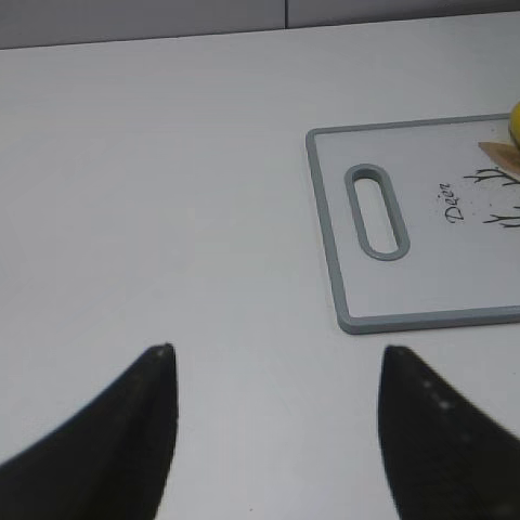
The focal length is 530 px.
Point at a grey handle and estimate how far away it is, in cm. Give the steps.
Location: (371, 172)
Edges: (353, 219), (398, 206)
Span in the image = √((398 - 353)² + (219 - 206)²) = 47 px
Physical span ≈ 4.0 cm
Depth = focal length × physical span / span in the image = 530 × 4.0 / 47 = 45.1 cm
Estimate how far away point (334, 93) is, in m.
0.571
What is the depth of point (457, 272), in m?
0.406
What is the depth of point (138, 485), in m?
0.092
